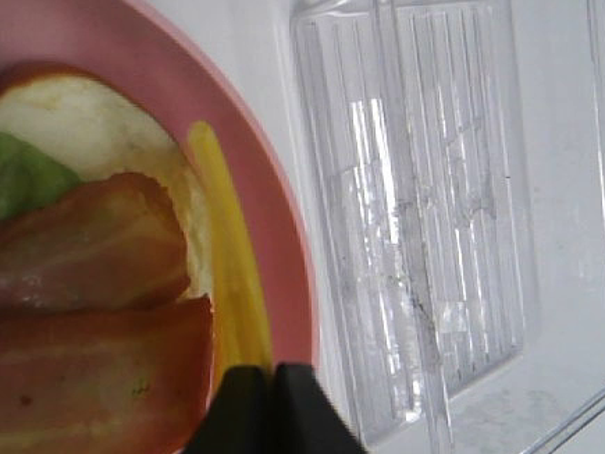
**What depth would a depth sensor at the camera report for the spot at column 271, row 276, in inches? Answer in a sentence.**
Seen from the camera, the spot at column 271, row 276 lies at a depth of 8.5 in.

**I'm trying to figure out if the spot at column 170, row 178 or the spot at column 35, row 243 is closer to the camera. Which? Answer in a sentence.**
Of the spot at column 170, row 178 and the spot at column 35, row 243, the one in front from the camera's view is the spot at column 35, row 243.

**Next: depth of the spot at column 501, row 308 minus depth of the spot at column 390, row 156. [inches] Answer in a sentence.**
Taking the spot at column 390, row 156 as the reference, the spot at column 501, row 308 is farther away by 4.6 in.

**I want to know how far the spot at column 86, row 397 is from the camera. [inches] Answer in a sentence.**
The image puts the spot at column 86, row 397 at a depth of 6.4 in.

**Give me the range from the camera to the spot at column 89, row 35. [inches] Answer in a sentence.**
The camera is separated from the spot at column 89, row 35 by 6.9 in.

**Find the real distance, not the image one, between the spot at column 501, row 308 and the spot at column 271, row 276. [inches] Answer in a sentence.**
The distance from the spot at column 501, row 308 to the spot at column 271, row 276 is 6.5 in.

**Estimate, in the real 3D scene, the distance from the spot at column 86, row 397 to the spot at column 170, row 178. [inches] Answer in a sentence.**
Going straight from the spot at column 86, row 397 to the spot at column 170, row 178 covers 2.4 in.

